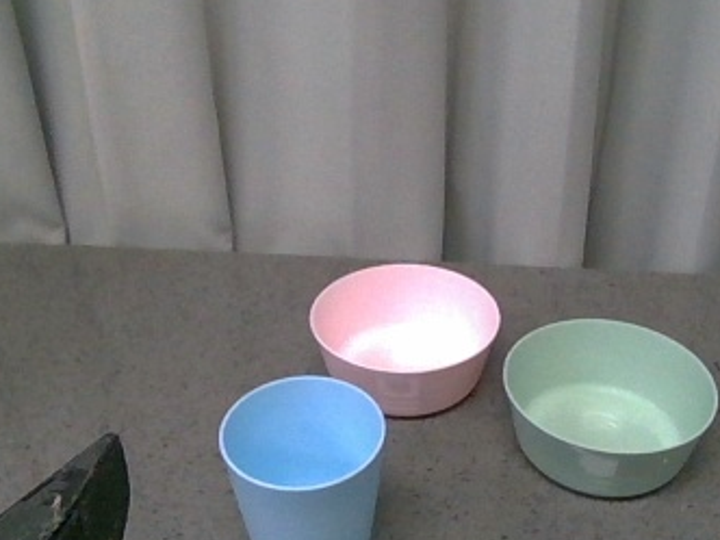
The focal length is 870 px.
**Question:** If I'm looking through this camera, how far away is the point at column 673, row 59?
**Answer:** 625 mm

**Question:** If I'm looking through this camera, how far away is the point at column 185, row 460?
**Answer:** 510 mm

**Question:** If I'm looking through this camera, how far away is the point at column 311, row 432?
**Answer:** 451 mm

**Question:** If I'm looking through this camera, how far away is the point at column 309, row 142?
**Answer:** 659 mm

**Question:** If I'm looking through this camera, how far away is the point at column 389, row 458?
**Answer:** 505 mm

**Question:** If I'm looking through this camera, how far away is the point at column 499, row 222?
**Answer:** 692 mm

